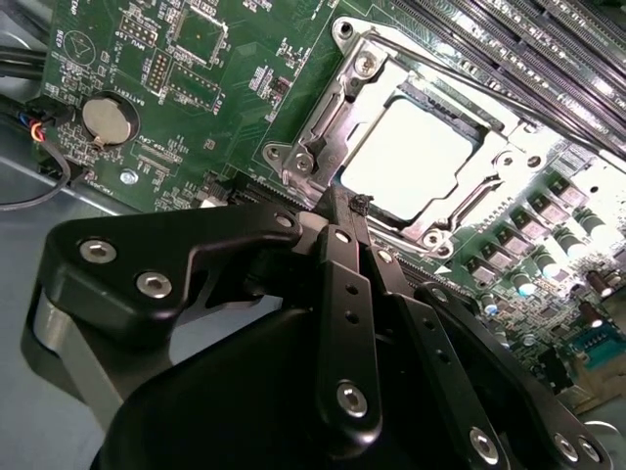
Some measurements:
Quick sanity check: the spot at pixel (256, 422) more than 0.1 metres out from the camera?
nope
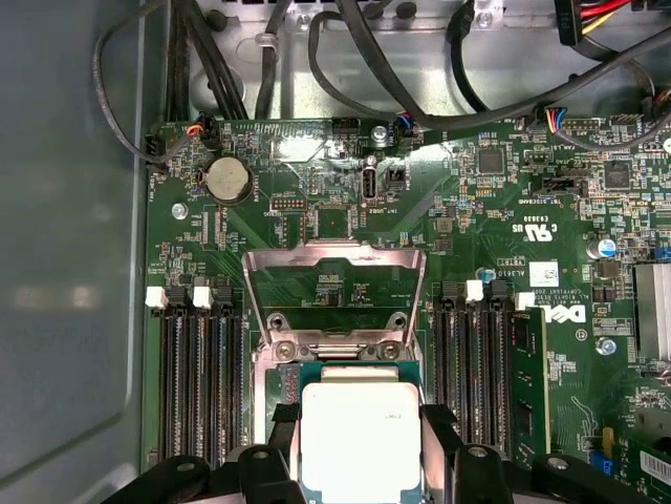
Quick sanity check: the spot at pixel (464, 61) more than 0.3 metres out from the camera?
nope
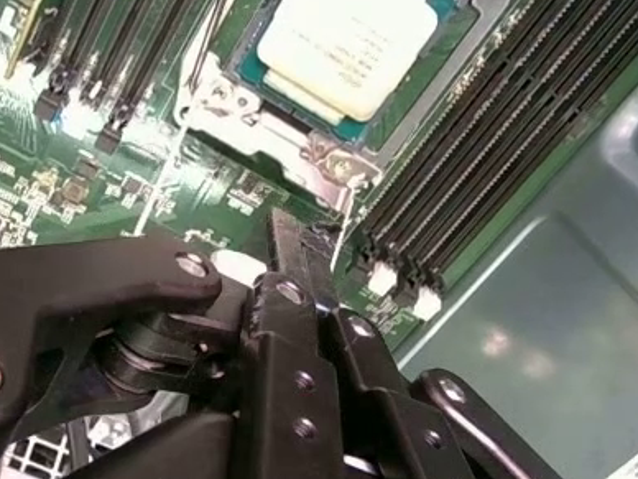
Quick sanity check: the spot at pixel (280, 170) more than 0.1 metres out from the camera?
yep
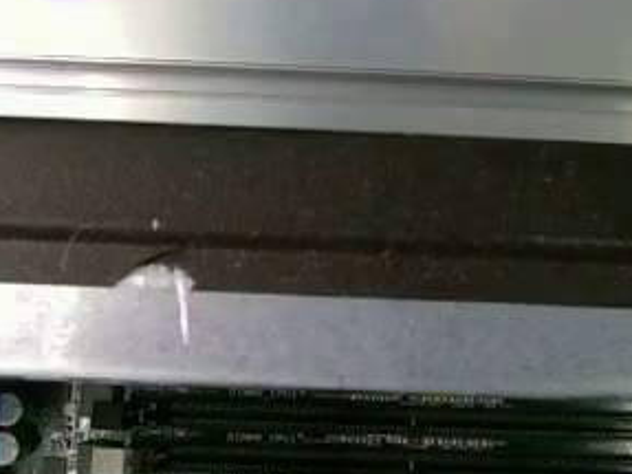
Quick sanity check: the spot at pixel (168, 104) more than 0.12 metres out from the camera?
yep
